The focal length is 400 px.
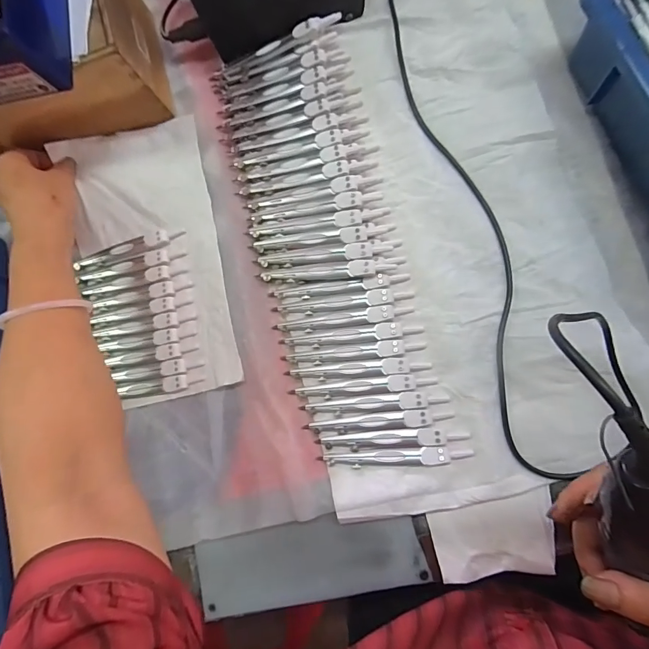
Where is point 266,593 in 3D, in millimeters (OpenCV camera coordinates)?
(-52, 245, 359)

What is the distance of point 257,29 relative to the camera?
372 millimetres

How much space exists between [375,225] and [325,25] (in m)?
0.197

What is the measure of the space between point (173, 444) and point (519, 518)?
1.033ft

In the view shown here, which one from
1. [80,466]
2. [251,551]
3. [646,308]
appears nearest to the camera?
[80,466]

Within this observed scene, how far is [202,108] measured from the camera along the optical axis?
0.408 meters

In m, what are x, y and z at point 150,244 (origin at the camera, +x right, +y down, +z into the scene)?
(-0.176, -0.081, 0.401)

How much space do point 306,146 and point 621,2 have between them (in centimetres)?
26.6

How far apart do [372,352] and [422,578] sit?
192 mm

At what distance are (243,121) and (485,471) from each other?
15.63 inches

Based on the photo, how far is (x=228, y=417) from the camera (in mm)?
378

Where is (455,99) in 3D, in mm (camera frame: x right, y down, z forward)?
(122, -210, 369)

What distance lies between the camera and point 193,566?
0.368 metres

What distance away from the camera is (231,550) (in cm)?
36.9

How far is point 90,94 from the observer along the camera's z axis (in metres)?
0.353

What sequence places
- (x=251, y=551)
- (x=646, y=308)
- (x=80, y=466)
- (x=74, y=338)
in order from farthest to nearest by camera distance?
(x=251, y=551), (x=646, y=308), (x=74, y=338), (x=80, y=466)

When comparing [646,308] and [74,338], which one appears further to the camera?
[646,308]

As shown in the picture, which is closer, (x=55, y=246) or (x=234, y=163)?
(x=55, y=246)

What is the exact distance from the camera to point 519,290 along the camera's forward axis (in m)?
0.344

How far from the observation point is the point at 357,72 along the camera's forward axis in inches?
15.38

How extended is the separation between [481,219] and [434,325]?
10.6 centimetres

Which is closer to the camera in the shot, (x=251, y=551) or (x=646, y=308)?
(x=646, y=308)

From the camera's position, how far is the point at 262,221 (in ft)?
1.266
